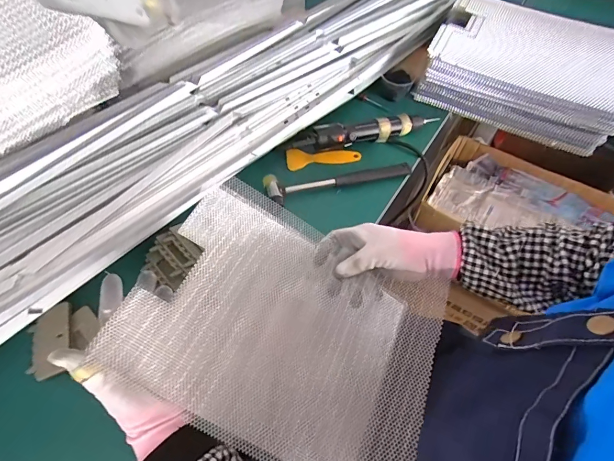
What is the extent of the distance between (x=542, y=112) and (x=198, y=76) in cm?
57.7

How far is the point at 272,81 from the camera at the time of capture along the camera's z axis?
1.972 ft

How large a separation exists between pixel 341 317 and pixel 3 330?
0.401 m

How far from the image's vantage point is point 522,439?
0.686 ft

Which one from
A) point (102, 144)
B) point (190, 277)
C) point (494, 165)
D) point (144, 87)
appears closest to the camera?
point (190, 277)

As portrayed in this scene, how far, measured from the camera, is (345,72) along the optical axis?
2.113ft

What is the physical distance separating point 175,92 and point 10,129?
0.221m

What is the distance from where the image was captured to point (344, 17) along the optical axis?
67.2 centimetres

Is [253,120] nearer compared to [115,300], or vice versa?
[115,300]

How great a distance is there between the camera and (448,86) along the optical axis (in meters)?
0.652

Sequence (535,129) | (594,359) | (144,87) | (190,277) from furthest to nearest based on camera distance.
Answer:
(535,129), (144,87), (190,277), (594,359)

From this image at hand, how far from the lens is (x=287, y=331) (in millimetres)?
449

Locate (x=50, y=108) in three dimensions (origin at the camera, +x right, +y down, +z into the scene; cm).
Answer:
(-30.3, -14.4, 42.1)

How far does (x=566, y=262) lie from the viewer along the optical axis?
1.299ft

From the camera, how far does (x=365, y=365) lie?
43.5cm

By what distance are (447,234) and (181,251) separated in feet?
1.172

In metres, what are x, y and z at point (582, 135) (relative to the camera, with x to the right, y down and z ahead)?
(0.475, -0.163, 0.613)

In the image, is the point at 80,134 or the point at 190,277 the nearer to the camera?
the point at 190,277

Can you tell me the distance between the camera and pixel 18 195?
453 millimetres

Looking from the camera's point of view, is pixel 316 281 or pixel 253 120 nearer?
pixel 316 281

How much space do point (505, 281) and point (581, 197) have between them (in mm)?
509

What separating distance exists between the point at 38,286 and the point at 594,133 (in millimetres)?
856

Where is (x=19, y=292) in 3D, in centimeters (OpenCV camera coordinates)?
(-33.0, 7.1, 40.9)
